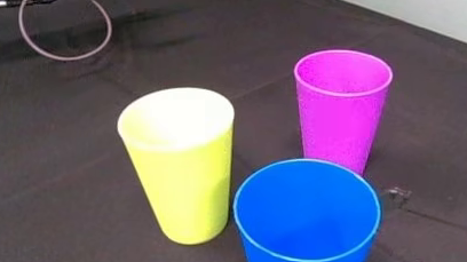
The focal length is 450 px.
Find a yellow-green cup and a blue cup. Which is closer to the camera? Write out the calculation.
Yellow-green cup: pixel (175, 132), depth ≈ 28.0 cm
Blue cup: pixel (307, 213), depth ≈ 23.6 cm
Comparison: 23.6 < 28.0
Closer: blue cup
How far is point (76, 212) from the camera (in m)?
0.306
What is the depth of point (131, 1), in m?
0.632
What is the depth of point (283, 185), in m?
0.224
